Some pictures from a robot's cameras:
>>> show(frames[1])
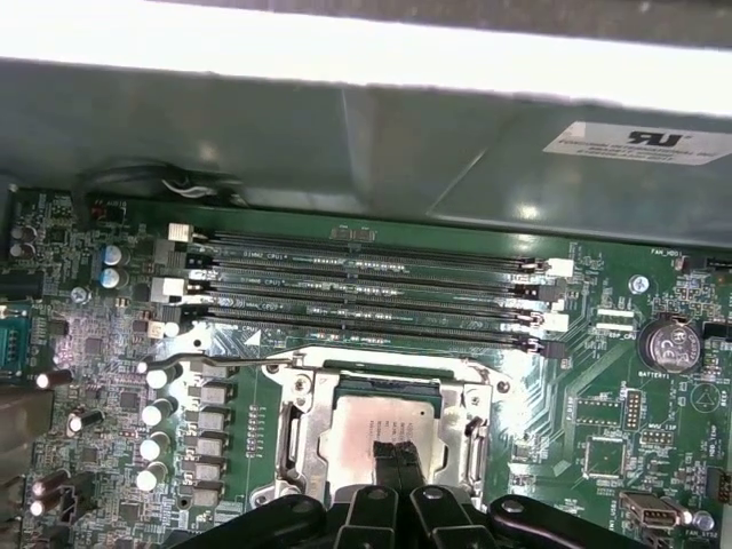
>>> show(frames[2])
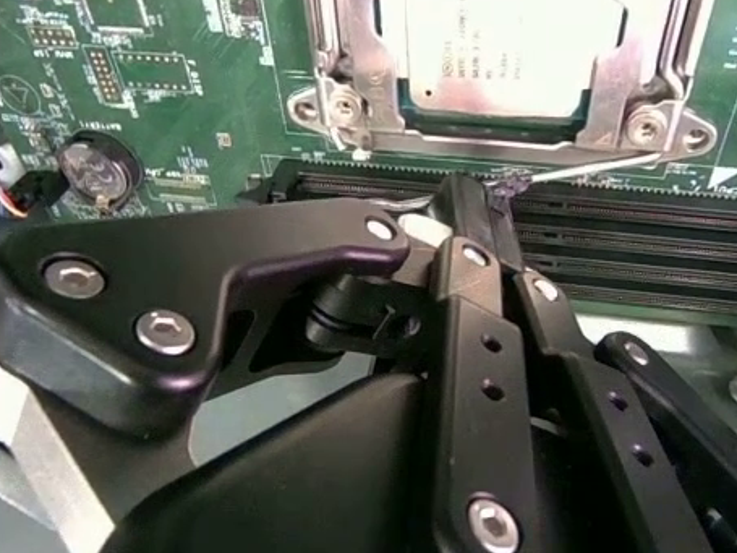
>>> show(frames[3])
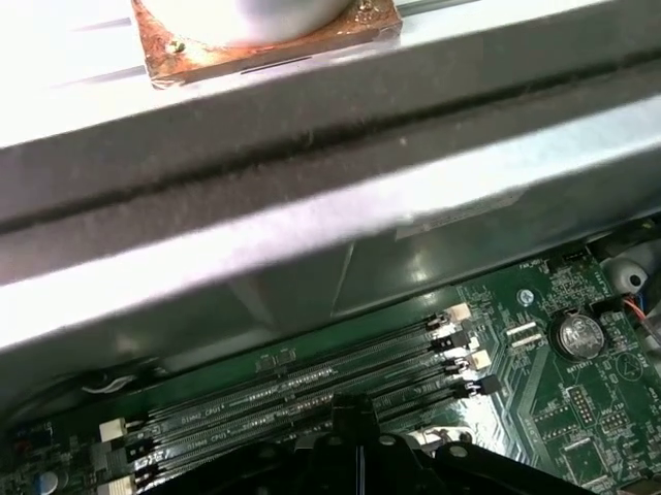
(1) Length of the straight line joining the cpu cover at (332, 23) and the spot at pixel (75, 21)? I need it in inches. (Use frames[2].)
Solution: roughly 2.8 in
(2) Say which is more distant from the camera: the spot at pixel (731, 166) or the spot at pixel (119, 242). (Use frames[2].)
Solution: the spot at pixel (731, 166)
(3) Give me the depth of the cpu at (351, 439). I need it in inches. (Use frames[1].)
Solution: roughly 7.0 in
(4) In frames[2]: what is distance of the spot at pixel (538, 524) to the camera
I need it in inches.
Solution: roughly 2.6 in
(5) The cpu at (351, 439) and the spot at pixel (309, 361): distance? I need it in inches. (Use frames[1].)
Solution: roughly 1.4 in
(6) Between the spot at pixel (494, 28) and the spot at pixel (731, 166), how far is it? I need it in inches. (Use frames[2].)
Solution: roughly 2.6 in
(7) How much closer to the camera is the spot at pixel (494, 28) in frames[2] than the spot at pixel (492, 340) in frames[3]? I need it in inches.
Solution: 2.2 in
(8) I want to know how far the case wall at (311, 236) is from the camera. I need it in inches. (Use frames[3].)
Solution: roughly 1.5 in
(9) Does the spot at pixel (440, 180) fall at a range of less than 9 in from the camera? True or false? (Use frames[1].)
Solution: true
